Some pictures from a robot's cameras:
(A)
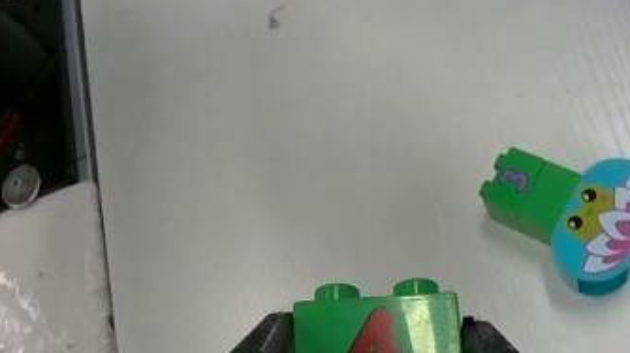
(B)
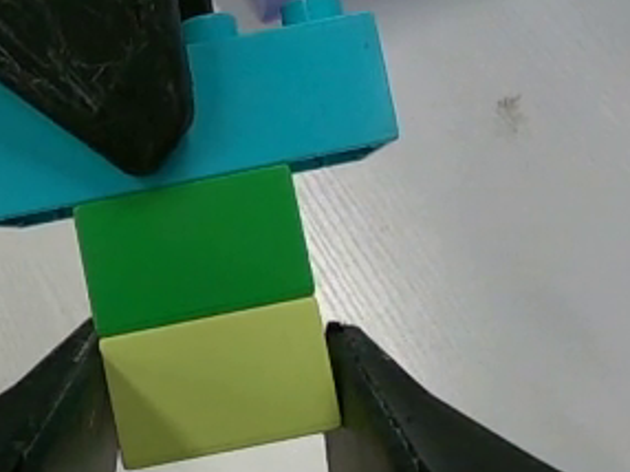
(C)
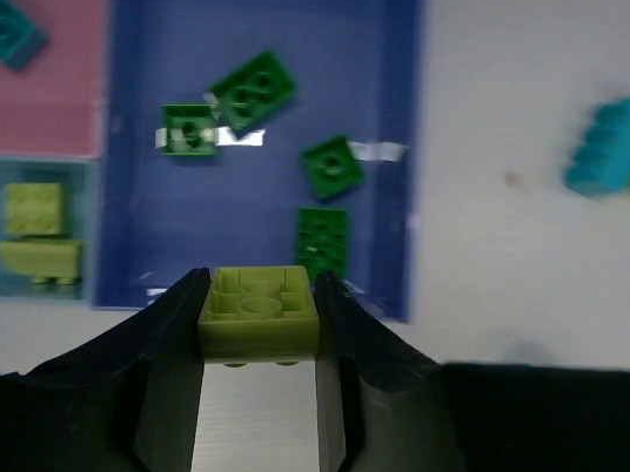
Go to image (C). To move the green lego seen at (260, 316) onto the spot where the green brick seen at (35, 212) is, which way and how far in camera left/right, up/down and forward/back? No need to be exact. Left: 141 millimeters, up: 31 millimeters, forward: 162 millimeters.
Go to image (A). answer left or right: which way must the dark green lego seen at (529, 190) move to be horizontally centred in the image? Left.
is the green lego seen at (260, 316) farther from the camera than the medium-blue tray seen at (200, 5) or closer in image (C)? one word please Closer.
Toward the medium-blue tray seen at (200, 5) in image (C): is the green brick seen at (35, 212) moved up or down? Up.
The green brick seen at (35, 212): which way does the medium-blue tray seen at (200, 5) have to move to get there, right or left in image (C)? Left.
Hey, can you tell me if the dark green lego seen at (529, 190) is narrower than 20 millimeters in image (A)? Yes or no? No.
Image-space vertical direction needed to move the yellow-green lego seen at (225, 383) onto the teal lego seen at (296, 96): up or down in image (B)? Up.
